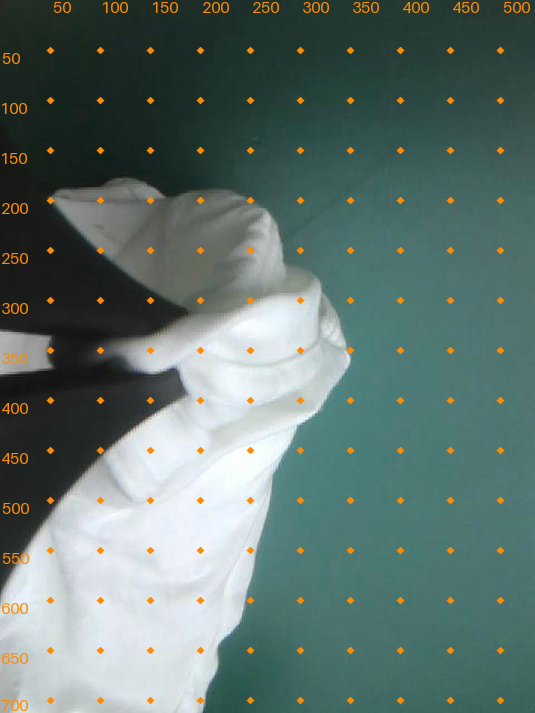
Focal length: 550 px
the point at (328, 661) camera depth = 28.4 centimetres
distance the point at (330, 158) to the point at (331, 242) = 3.1 centimetres
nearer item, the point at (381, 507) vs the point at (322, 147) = the point at (322, 147)
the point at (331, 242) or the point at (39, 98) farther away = the point at (331, 242)
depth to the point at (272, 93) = 19.9 centimetres
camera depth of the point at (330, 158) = 21.0 centimetres
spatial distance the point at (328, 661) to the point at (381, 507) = 9.0 centimetres
